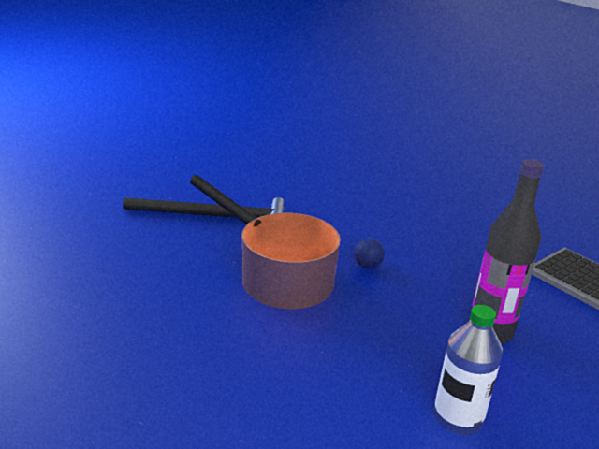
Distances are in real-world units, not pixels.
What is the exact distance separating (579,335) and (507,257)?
0.23m

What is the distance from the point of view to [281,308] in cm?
109.9

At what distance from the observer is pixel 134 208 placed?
4.449 ft

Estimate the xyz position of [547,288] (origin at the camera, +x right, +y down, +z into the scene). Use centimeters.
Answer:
(45.8, 11.8, 120.2)

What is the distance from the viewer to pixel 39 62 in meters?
2.26

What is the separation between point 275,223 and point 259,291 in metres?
0.15

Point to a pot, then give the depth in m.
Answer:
[283, 245], 1.226 m

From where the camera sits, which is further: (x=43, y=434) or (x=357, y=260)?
(x=357, y=260)

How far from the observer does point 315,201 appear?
1.46m

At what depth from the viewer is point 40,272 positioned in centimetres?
114.8

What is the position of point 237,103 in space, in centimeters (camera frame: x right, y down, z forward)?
(-19.2, -37.4, 200.8)

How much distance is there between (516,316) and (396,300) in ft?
0.67

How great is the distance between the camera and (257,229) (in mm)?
1181

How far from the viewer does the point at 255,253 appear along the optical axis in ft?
3.51

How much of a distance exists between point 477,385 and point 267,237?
0.51 metres

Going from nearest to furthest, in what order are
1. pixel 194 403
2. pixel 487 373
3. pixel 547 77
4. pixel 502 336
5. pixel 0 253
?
1. pixel 487 373
2. pixel 194 403
3. pixel 502 336
4. pixel 0 253
5. pixel 547 77

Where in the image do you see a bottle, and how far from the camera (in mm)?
[469,373], 826 mm

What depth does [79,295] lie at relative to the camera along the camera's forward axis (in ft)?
3.60

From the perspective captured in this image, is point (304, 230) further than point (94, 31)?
No
